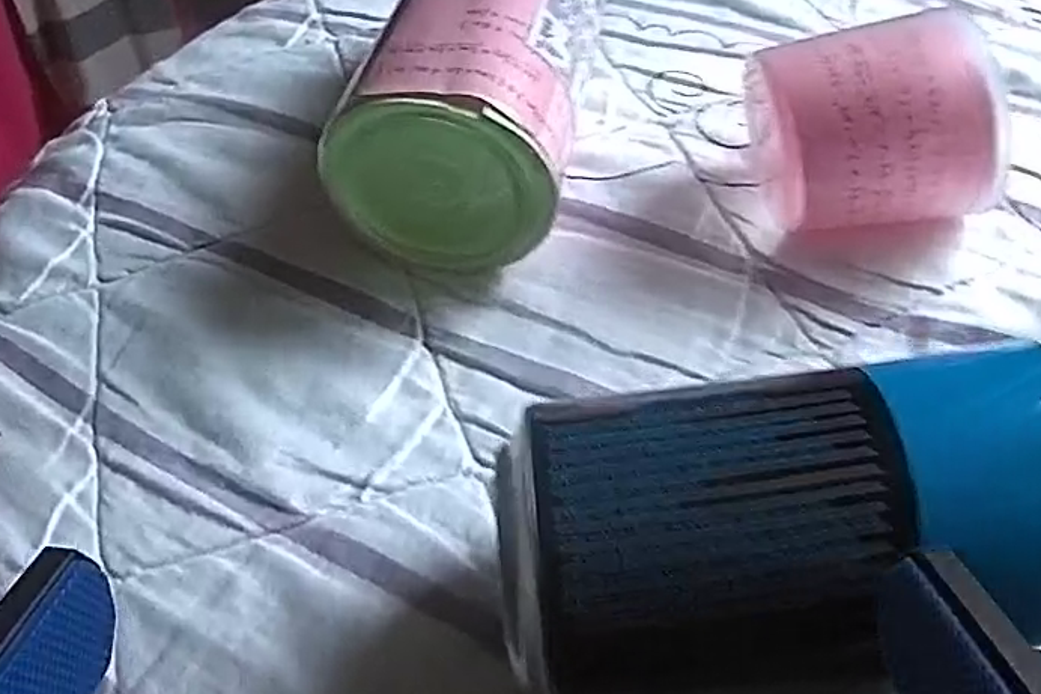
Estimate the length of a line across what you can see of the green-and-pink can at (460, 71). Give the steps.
True size ≈ 6.1 cm
Opposite edges: (384, 28), (575, 137)
Apparent size = √((575 - 384)² + (137 - 28)²) = 220 px
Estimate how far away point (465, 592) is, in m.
0.196
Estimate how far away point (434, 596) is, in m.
0.196
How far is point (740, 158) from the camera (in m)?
0.292
